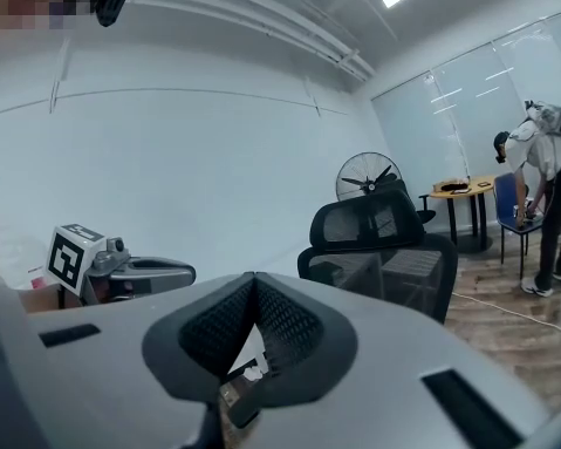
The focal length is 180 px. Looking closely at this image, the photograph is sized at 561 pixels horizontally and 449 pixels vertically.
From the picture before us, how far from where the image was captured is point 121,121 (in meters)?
0.742

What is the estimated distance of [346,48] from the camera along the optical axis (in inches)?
58.50

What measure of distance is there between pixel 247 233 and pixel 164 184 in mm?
661

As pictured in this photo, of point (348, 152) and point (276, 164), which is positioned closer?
point (276, 164)

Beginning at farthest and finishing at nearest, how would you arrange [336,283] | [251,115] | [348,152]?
[348,152] → [251,115] → [336,283]

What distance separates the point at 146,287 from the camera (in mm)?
168

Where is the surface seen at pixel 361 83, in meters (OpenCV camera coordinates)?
(1.513, -2.354, 2.394)

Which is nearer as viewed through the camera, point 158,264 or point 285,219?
point 158,264

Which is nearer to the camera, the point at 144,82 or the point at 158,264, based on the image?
the point at 158,264

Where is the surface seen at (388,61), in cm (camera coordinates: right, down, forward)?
(186.4, -246.6, 191.4)

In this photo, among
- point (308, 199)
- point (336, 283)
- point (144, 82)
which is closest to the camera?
point (336, 283)

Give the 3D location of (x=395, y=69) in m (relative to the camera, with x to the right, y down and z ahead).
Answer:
(1.935, -2.291, 1.920)

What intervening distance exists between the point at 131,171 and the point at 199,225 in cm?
55.5

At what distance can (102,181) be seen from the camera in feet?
2.347

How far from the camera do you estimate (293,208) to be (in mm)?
1547

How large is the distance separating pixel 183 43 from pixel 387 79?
297.9 cm

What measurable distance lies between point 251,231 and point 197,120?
0.926 metres

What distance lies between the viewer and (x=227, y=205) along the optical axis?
3.894 ft

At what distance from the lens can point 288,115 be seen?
1596 mm

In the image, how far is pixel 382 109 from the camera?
7.835ft

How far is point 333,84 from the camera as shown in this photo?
225.7cm

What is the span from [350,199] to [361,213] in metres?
0.067

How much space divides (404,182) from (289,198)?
230.0cm
